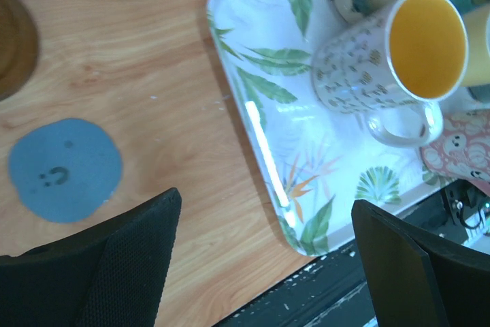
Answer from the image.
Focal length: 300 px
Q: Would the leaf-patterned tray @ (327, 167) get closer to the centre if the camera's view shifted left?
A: No
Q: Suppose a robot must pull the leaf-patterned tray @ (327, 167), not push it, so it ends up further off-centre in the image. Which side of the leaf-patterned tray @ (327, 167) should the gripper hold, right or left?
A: Right
